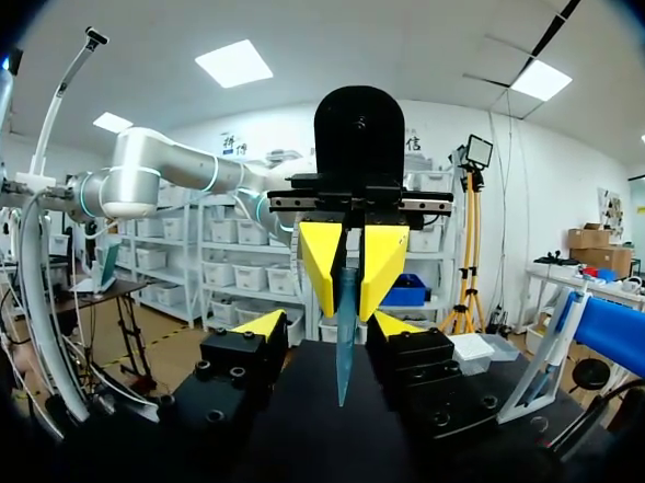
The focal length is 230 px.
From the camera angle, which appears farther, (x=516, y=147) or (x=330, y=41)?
(x=516, y=147)

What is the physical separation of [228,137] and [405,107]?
2.206 metres

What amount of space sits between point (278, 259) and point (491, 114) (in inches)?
121.23

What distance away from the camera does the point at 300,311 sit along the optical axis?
2.109 meters

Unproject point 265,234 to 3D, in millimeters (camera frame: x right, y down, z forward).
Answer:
(-516, -57, 2051)

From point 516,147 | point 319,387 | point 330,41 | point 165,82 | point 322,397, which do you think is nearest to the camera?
point 322,397

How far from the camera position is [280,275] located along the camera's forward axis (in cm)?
195.0

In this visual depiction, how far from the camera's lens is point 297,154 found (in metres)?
1.931

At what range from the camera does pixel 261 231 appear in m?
2.022

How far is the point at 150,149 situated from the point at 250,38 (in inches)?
69.80

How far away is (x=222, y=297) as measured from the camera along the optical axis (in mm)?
2335

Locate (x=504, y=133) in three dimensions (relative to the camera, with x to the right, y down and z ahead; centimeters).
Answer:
(221.2, -128.9, 192.3)

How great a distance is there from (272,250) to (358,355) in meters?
1.444

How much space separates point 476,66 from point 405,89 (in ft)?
2.795

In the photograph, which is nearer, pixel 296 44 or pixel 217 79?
pixel 296 44

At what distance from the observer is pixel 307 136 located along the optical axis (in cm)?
239.0

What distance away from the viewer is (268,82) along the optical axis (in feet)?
6.471

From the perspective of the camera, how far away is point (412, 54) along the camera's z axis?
4.551 feet

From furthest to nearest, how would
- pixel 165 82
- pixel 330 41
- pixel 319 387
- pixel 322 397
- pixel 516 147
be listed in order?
1. pixel 516 147
2. pixel 165 82
3. pixel 330 41
4. pixel 319 387
5. pixel 322 397

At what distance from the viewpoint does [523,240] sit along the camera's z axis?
193.2 centimetres

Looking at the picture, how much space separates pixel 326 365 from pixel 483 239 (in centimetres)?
228.7

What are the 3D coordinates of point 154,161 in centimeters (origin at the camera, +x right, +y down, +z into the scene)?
(-33.3, -15.2, 34.8)

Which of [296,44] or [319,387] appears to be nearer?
[319,387]
